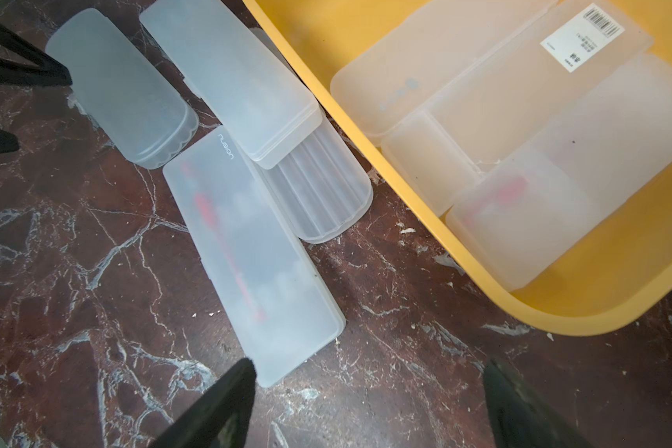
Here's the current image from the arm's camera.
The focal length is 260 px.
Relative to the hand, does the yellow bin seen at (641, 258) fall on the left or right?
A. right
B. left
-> A
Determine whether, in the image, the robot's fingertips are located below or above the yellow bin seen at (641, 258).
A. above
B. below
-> B
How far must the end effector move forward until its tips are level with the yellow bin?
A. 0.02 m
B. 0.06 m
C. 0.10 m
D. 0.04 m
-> B
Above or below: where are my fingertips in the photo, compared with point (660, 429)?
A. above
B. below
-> A
